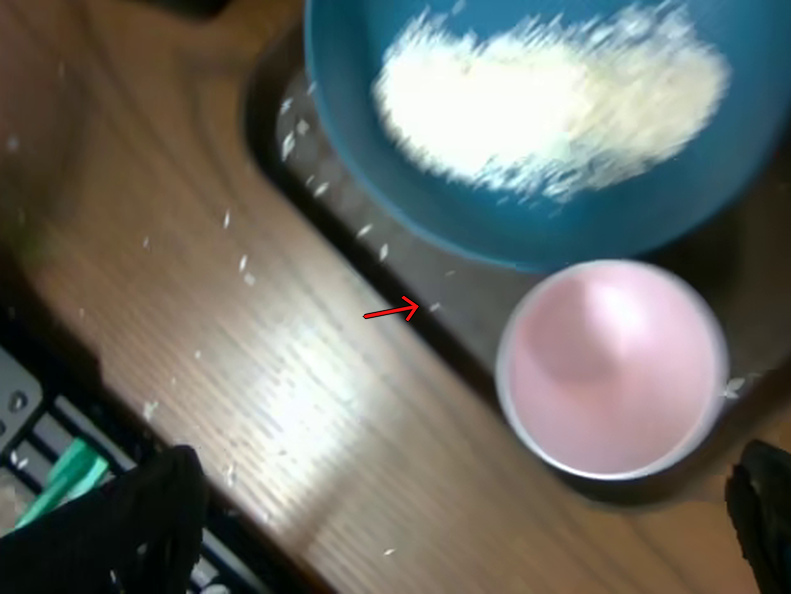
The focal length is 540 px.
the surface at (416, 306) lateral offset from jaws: Left: 2.3 cm
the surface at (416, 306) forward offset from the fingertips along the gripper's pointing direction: 17.4 cm
